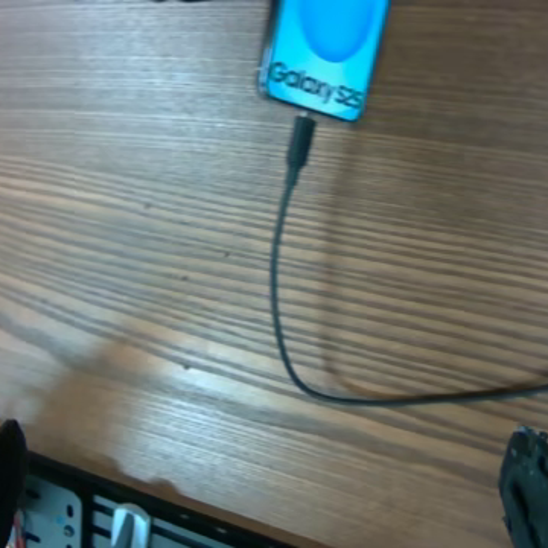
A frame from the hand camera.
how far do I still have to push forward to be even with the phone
20.2 cm

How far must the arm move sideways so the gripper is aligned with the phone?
2.9 cm right

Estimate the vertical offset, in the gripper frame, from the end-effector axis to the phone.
7.9 cm up

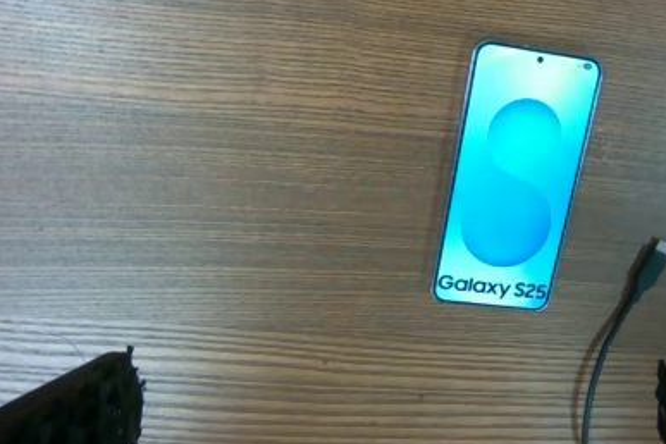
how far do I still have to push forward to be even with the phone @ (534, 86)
21.5 cm

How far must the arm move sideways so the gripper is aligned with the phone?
6.5 cm right

